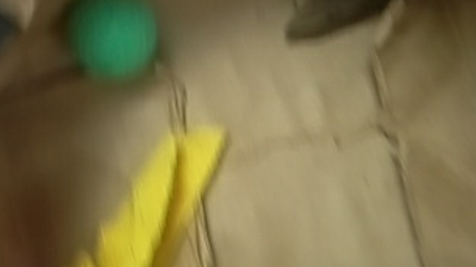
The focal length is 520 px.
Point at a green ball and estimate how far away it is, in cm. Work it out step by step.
Pixel: (114, 24)
Edges: (70, 33), (156, 33)
Apparent size = 156 - 70 = 86 px
Actual size ≈ 3.6 cm
Distance from the camera = focal length × actual size / apparent size = 520 × 3.6 / 86 = 21.8 cm
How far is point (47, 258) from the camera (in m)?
0.249
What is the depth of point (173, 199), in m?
0.240
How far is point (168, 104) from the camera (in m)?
0.254
